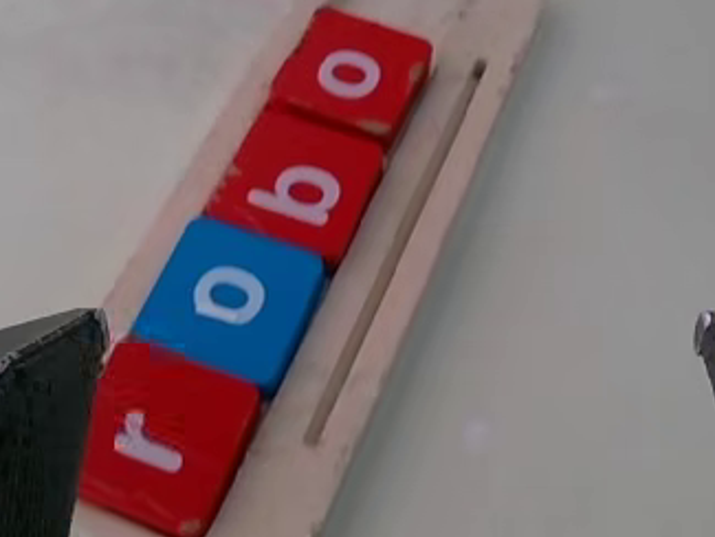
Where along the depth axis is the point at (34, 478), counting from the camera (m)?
0.08 metres
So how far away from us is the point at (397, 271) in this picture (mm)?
187 millimetres
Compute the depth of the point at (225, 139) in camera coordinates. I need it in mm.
203 millimetres
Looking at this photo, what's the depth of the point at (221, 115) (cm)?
21 centimetres
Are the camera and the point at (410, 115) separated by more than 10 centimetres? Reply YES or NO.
YES
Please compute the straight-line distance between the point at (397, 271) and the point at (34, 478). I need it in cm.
12 centimetres
